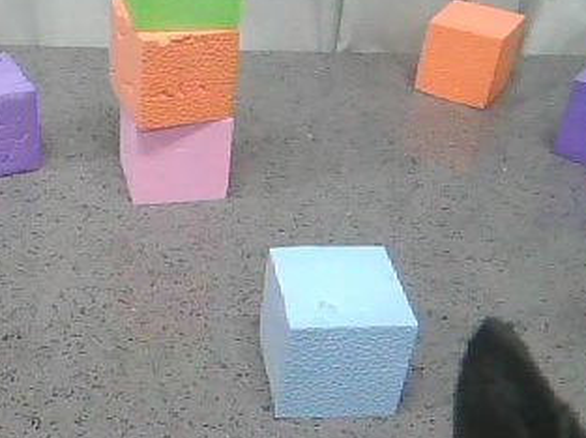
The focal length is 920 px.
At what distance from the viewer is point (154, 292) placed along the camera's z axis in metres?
0.512

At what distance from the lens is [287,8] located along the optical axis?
31.08 inches

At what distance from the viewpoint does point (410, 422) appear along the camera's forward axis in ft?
1.493

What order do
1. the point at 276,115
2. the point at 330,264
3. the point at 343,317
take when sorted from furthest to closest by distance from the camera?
1. the point at 276,115
2. the point at 330,264
3. the point at 343,317

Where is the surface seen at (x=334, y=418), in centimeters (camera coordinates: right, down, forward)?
(2.0, 9.7, 45.0)

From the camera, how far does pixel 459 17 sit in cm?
74.7

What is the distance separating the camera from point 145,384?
1.478 feet

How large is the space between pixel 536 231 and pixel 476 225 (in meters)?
0.038

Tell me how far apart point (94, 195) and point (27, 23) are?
243 mm

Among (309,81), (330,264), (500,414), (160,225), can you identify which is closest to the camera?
(500,414)

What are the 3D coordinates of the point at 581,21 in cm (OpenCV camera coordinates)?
(25.2, -17.4, 84.8)

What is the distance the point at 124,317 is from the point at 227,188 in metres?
0.137

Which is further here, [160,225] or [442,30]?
[442,30]

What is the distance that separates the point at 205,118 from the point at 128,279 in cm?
11.1

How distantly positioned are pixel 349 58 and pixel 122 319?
0.399 m

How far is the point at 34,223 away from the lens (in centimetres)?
55.1

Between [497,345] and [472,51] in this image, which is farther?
[472,51]

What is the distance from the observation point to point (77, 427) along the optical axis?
422mm

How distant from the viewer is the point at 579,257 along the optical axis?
59.4 centimetres

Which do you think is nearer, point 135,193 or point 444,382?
point 444,382

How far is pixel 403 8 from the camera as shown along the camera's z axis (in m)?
0.804

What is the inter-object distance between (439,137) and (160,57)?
0.265m

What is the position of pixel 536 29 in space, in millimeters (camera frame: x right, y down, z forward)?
(215, -170, 855)
